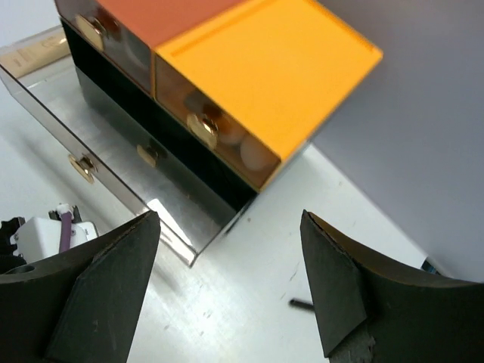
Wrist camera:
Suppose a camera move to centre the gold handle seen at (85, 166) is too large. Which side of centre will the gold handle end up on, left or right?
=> right
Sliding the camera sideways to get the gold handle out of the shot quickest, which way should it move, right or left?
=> right
